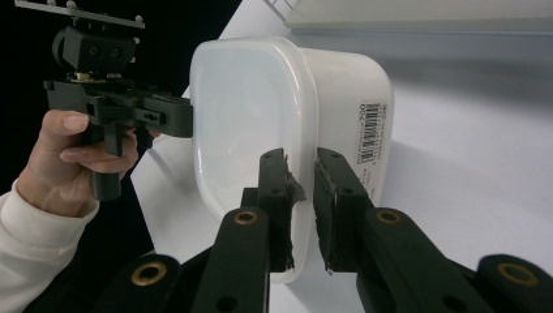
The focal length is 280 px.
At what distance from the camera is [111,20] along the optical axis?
0.733 ft

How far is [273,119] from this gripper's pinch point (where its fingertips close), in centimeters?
3.3

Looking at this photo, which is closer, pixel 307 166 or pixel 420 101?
pixel 307 166

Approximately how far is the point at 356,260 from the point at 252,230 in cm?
3.2

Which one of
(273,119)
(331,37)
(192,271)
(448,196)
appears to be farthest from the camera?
(331,37)

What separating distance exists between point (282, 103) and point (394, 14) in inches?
6.44

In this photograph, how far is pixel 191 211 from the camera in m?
0.321

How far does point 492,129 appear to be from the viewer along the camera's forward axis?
153 millimetres

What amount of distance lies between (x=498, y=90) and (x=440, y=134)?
1.48 inches

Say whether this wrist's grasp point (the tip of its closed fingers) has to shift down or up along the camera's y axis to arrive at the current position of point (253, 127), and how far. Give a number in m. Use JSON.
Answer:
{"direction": "up", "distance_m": 0.023}

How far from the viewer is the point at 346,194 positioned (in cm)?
7.4

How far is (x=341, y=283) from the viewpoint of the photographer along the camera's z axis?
0.173m

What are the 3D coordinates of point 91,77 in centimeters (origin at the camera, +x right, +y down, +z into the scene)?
(-15.3, -6.6, 23.5)

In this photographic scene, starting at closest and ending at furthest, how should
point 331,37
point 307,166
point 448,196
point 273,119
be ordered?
1. point 307,166
2. point 273,119
3. point 448,196
4. point 331,37

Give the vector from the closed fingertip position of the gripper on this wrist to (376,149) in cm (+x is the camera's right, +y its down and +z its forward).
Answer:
(4.4, -1.0, 3.6)

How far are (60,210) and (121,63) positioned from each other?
157 mm

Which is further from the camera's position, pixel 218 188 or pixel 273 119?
pixel 218 188

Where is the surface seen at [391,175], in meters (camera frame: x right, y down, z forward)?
(0.074, 0.012, 0.181)

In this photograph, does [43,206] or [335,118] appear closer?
[335,118]

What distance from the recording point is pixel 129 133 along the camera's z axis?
25.9 centimetres

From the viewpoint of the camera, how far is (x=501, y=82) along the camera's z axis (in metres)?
0.159

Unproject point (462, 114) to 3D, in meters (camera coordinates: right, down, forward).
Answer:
(0.110, -0.025, 0.166)

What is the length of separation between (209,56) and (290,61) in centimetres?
9.4

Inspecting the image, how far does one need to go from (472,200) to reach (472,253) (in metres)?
0.027

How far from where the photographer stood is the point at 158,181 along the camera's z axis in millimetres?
412

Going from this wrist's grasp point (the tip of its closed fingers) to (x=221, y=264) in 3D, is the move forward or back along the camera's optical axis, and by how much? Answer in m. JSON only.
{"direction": "back", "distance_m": 0.058}

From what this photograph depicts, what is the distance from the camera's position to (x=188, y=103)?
0.670ft
